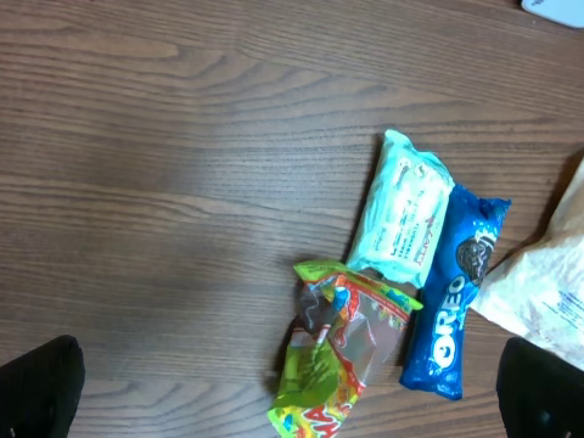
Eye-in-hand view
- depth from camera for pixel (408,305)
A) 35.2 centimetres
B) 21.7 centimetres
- A
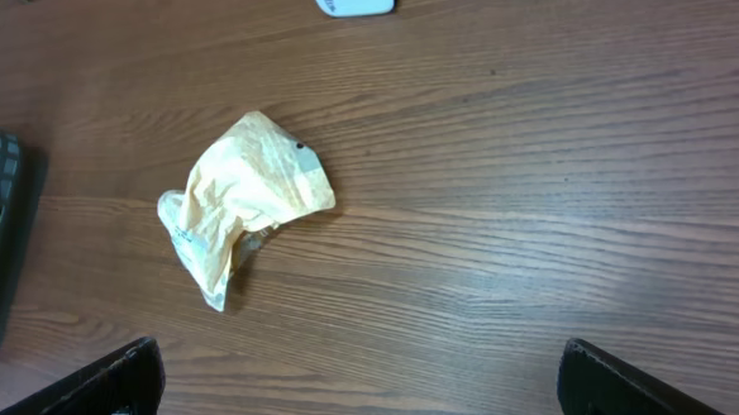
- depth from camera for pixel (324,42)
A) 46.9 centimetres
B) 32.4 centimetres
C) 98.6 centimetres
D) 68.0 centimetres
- A
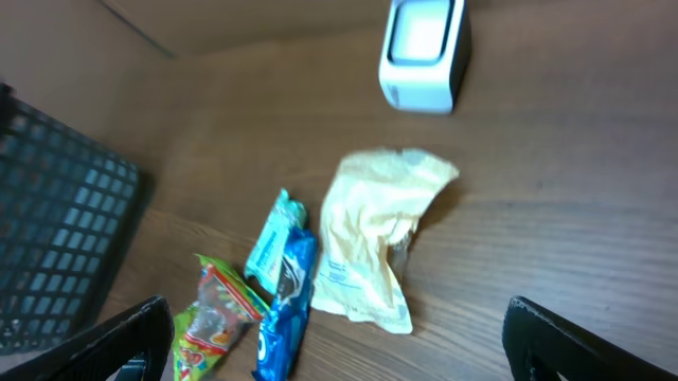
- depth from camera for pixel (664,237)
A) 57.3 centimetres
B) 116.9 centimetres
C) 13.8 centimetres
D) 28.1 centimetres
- D
